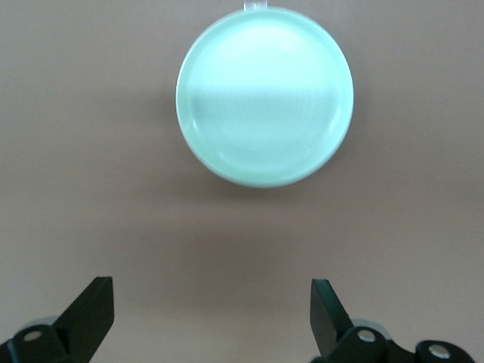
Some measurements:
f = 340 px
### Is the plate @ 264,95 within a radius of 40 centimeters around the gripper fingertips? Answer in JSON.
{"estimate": true}

